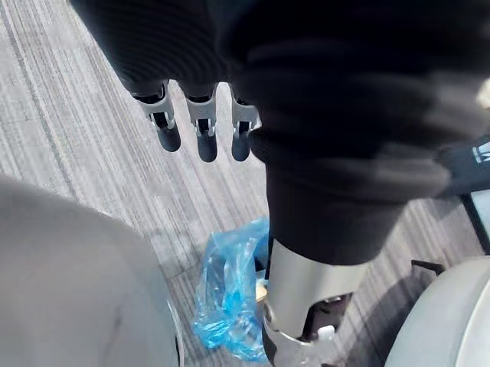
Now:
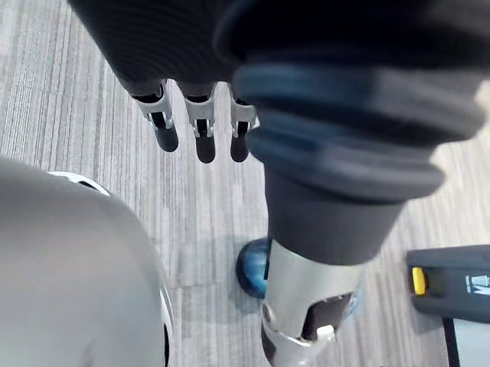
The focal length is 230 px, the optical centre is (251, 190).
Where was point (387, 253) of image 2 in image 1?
hidden
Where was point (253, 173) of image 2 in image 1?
hidden
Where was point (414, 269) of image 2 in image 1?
hidden
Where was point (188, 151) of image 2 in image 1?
hidden
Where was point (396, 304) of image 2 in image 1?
[426, 206]
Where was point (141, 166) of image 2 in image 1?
[136, 172]
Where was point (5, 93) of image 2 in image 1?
out of view
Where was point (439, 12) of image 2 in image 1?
on the gripper
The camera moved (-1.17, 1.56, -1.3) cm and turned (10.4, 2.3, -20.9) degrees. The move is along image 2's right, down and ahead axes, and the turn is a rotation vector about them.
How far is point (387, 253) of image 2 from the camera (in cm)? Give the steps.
In image 1: hidden, so can't triangulate
Estimated depth: about 104.9 cm
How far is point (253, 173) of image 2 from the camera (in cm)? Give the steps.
In image 1: hidden, so can't triangulate
Estimated depth: about 72.8 cm
